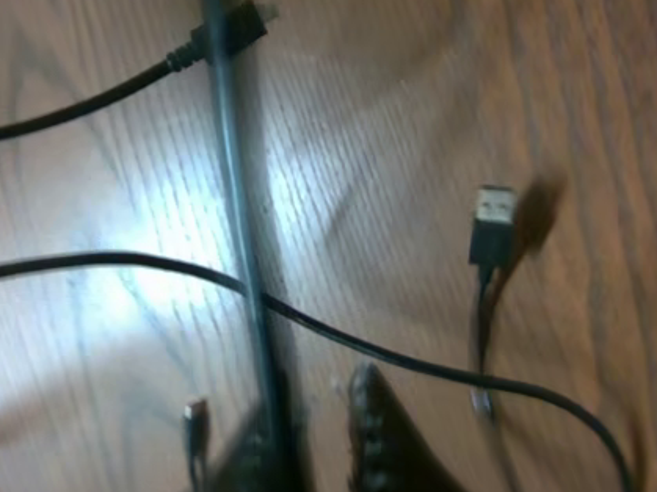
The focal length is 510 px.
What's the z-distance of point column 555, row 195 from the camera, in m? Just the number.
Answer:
0.205
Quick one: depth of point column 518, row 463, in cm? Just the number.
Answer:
22.6
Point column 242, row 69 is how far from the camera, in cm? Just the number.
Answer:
23.8
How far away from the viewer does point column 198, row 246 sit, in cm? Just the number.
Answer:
26.0
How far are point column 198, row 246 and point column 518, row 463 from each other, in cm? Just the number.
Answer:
18.0
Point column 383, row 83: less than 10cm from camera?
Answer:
nope
